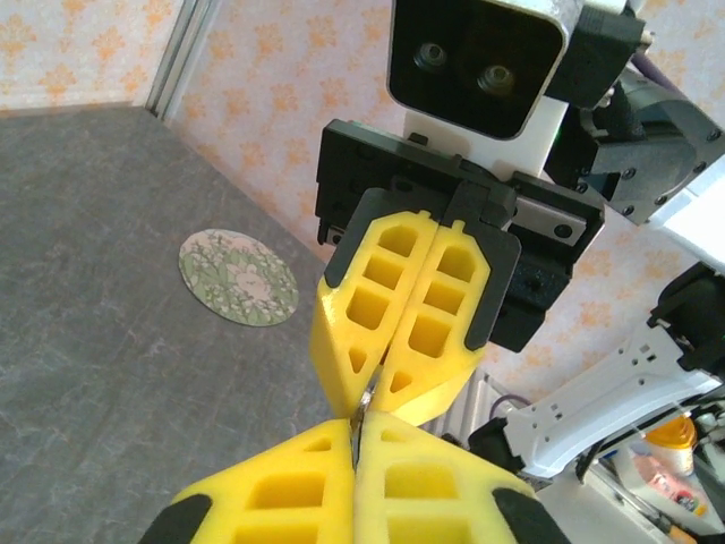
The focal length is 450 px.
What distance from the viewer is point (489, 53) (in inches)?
4.28

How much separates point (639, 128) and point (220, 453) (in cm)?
43.5

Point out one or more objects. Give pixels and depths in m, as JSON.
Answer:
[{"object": "green round coaster", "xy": [239, 275], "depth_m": 0.630}]

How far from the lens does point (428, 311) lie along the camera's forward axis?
0.126 m

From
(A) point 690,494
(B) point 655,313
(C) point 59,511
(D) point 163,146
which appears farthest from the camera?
(A) point 690,494

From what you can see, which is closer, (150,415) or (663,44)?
(150,415)

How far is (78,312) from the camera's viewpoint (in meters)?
0.456

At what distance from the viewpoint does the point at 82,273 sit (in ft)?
1.601

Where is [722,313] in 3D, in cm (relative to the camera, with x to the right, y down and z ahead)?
(30.1, 3.3, 36.4)

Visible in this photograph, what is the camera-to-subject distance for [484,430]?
555 mm

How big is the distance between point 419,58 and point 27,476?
1.351 feet

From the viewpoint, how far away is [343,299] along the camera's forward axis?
125mm

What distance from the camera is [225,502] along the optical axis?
0.061 meters

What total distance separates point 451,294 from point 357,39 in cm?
67.7

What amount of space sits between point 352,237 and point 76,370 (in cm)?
39.9

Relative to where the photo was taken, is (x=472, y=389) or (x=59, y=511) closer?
(x=59, y=511)

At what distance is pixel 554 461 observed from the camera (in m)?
0.473

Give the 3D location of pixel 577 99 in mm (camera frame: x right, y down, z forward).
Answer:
(60, -48, 121)
